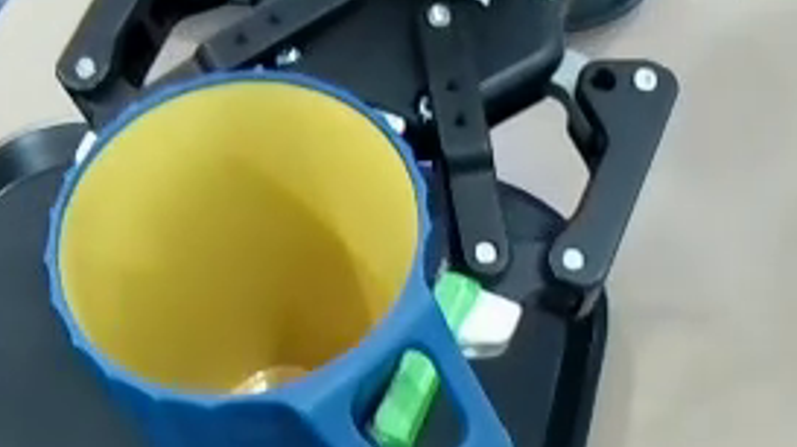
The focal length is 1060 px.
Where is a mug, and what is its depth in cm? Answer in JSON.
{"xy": [240, 226], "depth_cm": 25.5}
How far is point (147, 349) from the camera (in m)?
0.24
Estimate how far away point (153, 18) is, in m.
0.26
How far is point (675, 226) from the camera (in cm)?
39.4
